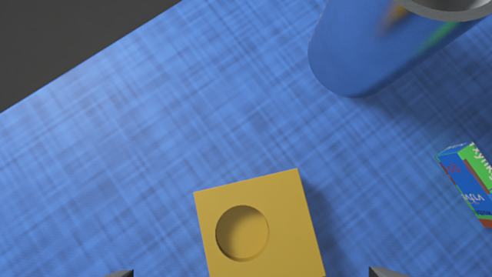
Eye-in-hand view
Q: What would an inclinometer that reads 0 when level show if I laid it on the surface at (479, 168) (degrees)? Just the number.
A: 0
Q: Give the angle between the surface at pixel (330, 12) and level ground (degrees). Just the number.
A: 90
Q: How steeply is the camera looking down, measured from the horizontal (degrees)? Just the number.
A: 79
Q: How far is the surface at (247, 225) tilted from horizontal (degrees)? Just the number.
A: 0
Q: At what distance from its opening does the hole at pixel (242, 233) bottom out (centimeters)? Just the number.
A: 1.0
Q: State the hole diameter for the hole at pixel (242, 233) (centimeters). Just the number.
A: 3.0
